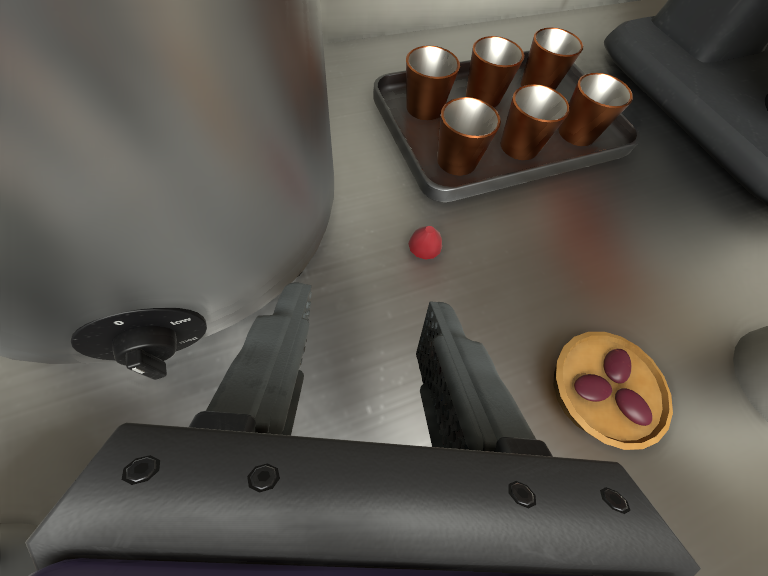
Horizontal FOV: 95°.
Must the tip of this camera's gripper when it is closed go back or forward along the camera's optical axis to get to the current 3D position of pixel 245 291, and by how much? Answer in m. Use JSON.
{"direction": "forward", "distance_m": 0.089}

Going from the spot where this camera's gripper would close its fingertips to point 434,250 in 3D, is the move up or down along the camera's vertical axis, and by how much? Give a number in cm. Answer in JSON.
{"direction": "up", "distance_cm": 4.8}

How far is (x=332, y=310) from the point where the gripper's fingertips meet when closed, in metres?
0.151

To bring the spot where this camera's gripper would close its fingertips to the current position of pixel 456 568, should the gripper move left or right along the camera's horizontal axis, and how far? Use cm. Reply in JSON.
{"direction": "right", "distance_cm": 1.8}

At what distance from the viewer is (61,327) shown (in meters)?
0.190

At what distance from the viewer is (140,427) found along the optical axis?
0.192 feet

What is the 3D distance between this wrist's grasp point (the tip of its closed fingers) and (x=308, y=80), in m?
0.136

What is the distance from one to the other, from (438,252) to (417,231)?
2.8 cm

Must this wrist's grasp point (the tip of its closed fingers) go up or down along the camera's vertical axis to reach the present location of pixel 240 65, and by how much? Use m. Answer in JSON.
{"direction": "up", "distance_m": 0.103}

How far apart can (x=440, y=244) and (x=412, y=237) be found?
0.086ft

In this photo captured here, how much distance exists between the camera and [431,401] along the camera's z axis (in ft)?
0.413

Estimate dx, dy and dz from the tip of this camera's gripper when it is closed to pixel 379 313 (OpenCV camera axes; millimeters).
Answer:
(4, 8, 148)

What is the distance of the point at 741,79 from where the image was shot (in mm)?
436

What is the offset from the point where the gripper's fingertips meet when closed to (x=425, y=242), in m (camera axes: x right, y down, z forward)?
(0.044, -0.054, 0.156)

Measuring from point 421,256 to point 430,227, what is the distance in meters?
0.028

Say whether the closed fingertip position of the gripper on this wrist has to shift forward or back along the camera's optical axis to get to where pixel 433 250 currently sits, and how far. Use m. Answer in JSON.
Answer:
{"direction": "forward", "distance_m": 0.161}

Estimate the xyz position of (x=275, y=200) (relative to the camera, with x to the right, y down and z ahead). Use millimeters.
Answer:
(-64, -51, 206)

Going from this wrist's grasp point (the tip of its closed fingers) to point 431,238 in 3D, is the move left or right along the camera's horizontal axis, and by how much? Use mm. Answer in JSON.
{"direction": "right", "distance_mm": 49}

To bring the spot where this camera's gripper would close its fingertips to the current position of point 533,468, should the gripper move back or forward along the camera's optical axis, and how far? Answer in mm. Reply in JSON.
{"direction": "back", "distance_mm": 87}

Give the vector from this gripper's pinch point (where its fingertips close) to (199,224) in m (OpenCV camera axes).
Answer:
(-0.084, -0.046, 0.021)
